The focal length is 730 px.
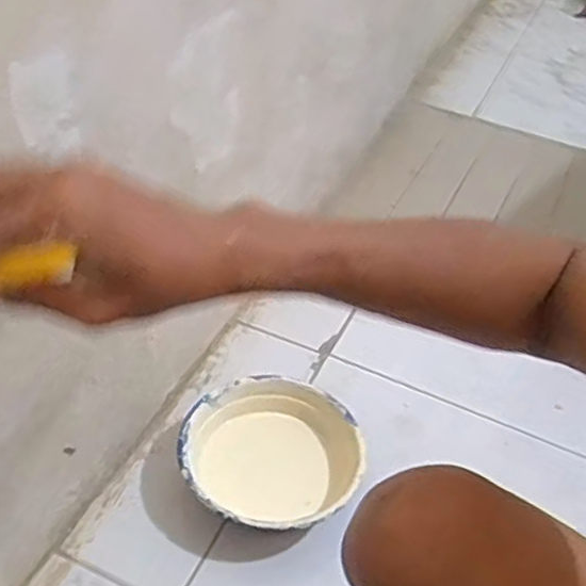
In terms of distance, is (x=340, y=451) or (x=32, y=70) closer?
(x=32, y=70)

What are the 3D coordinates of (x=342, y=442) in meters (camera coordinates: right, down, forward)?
(0.057, 0.174, 0.837)

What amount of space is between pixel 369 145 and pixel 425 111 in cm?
21.9

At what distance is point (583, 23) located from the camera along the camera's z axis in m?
2.017

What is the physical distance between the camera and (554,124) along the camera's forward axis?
1.612m

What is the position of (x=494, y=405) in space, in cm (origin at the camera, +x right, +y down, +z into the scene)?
(25.9, 14.5, 93.1)

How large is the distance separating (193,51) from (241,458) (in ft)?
1.405

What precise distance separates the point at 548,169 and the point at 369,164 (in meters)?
0.384

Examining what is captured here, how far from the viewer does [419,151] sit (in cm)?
144.4

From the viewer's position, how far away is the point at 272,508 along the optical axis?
2.551 feet

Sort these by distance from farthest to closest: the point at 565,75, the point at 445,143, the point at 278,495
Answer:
the point at 565,75
the point at 445,143
the point at 278,495

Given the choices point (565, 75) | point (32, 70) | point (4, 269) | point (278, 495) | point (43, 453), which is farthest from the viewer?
point (565, 75)

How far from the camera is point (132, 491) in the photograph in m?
0.812

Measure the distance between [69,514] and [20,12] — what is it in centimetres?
51.6

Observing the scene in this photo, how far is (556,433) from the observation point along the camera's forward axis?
913 mm

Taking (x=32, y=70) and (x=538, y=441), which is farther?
(x=538, y=441)

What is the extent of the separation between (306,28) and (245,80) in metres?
0.157

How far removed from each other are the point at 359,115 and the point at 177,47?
73.8 centimetres

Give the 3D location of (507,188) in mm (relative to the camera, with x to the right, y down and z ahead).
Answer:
(436, -212, 1492)

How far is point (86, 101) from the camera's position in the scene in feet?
1.790

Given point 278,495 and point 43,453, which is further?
point 278,495

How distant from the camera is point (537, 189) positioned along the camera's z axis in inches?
58.51

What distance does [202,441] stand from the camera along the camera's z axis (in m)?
0.799
